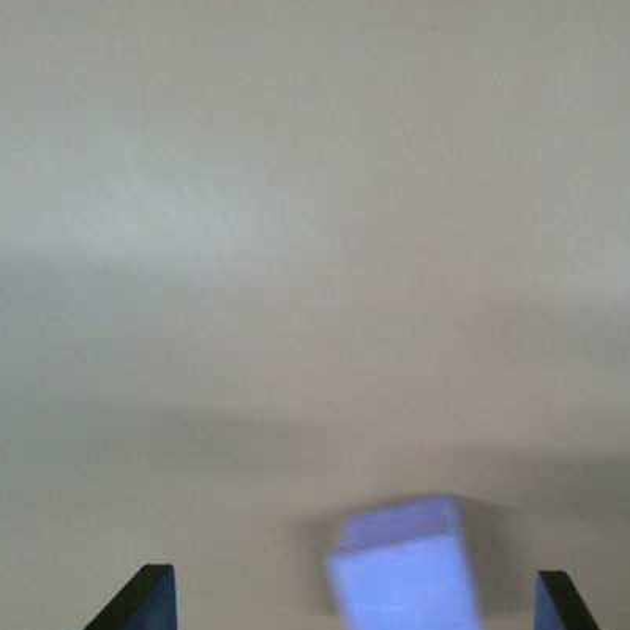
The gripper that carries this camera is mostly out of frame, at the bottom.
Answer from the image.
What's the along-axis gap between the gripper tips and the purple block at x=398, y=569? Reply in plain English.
Ignoring sideways offset, the purple block at x=398, y=569 is ahead of the fingertips along the gripper's pointing direction by 0.126 metres.

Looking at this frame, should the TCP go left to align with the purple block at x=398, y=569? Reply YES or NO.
NO

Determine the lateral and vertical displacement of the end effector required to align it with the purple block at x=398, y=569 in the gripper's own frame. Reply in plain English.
The sideways and vertical offset from the gripper's axis to the purple block at x=398, y=569 is 0.012 metres right and 0.045 metres down.

